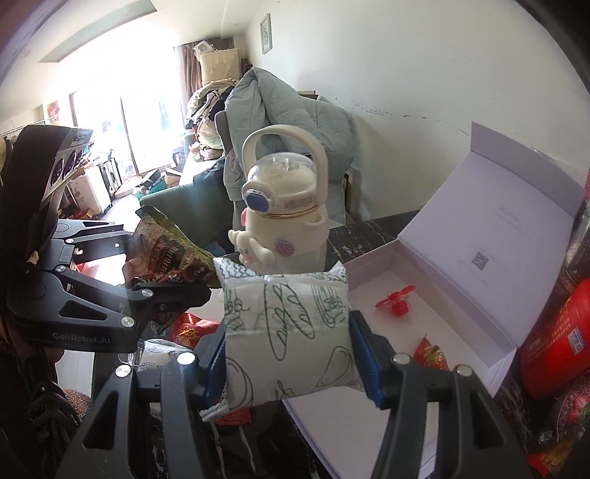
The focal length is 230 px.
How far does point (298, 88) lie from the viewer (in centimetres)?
113.5

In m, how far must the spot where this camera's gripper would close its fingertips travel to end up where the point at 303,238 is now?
0.116

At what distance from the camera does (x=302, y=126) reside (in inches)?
27.15

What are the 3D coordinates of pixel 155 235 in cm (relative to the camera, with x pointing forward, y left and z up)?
(14.2, 10.0, 1.4)

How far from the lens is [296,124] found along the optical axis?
68.7 cm

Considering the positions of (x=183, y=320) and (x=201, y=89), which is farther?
(x=201, y=89)

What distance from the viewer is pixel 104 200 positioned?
225.3cm

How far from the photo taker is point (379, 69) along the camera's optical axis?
51.7cm

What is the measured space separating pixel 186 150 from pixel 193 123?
47.2 centimetres

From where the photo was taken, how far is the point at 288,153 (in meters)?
0.223

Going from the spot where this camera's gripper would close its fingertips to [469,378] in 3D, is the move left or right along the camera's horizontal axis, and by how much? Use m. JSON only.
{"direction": "right", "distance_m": 0.063}

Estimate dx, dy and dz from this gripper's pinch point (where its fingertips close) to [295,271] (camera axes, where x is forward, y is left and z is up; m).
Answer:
(0.132, -0.002, 0.017)

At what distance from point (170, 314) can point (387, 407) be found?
0.426ft

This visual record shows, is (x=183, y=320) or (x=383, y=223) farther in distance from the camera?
(x=383, y=223)

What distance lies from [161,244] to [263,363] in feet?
0.358

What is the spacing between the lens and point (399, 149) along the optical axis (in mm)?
601

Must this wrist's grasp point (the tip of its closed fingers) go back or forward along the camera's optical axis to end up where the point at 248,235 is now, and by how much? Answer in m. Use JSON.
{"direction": "forward", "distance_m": 0.110}

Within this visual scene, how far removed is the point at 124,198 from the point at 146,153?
905mm

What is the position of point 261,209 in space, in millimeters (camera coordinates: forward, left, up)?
(210, 30, 43)

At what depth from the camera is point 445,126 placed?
15.98 inches

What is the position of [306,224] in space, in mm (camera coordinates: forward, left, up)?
(221, -13, 30)

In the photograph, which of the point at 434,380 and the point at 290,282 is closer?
the point at 434,380

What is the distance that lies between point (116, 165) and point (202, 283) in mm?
4034

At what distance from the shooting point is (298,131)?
0.608 feet

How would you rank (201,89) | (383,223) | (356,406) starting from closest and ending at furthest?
(356,406), (383,223), (201,89)

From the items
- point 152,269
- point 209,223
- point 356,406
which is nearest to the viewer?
point 152,269

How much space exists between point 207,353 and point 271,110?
2.700ft
